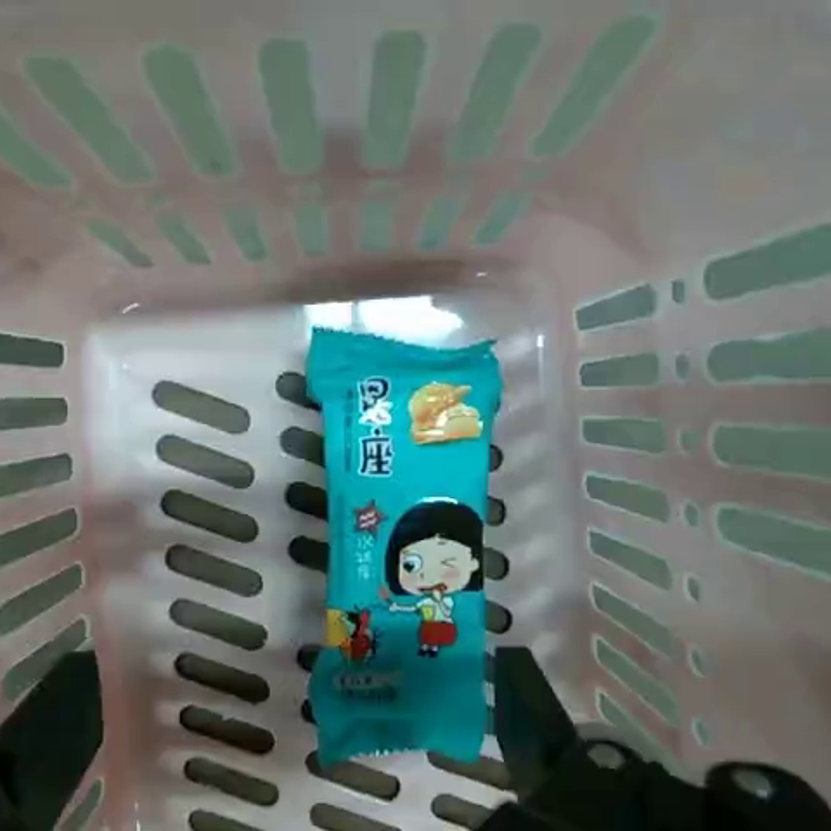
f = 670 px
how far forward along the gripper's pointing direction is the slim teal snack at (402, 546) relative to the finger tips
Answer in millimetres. 34 mm
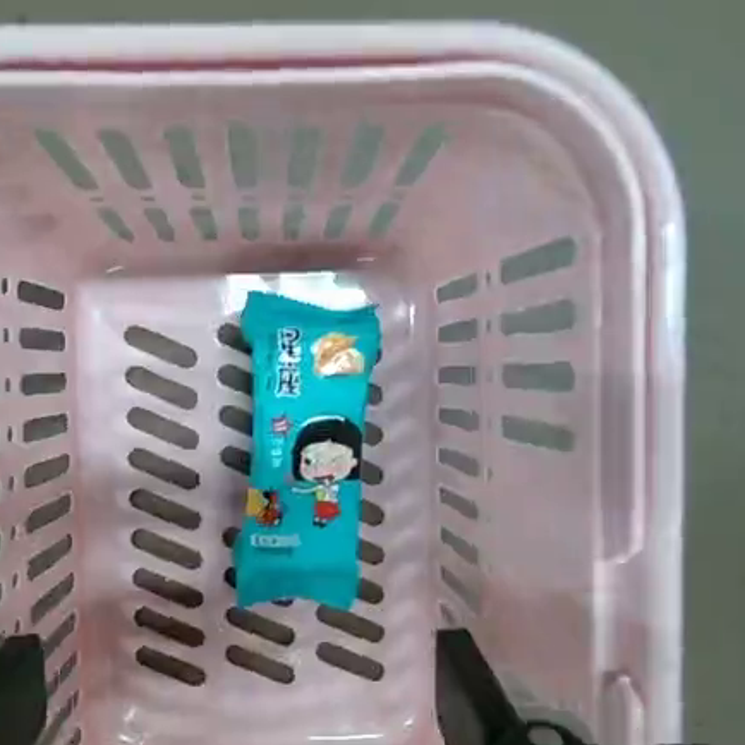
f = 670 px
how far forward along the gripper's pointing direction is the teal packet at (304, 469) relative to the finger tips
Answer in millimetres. 111 mm
